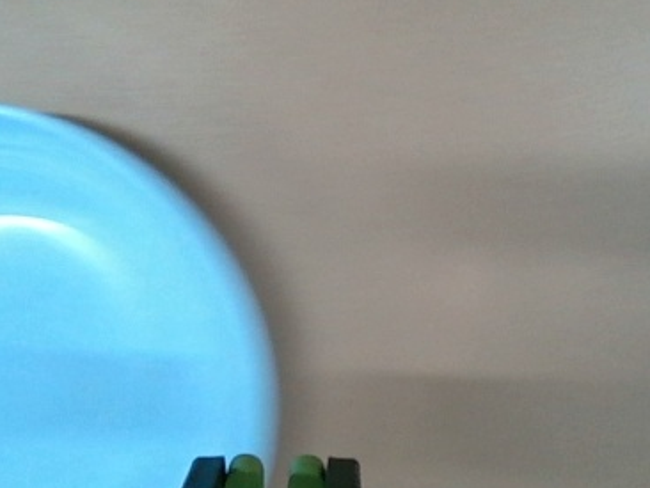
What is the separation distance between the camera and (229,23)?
235 mm

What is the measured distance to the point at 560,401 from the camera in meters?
0.25

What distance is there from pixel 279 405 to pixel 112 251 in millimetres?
83

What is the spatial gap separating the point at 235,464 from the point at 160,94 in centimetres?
14.0

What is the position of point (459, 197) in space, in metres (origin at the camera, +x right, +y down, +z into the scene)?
(0.046, -0.016, 0.239)

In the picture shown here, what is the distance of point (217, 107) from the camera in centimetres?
23.9

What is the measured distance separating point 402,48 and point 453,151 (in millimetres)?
39

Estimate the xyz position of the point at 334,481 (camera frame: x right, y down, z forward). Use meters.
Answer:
(0.002, 0.051, 0.146)

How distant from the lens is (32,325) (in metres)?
0.25

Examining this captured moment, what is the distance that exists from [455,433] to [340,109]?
125mm

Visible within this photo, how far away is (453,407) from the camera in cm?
25.1

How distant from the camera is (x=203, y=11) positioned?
0.770 ft

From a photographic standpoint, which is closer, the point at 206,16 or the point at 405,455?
the point at 206,16

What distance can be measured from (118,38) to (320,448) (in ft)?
0.54

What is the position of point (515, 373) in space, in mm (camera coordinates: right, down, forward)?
(69, 47, 248)

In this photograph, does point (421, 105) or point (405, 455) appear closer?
point (421, 105)

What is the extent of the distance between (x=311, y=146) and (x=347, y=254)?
0.131 feet

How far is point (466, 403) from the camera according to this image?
0.823 ft

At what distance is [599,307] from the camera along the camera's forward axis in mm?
242

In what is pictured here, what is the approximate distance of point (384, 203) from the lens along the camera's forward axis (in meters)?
0.24
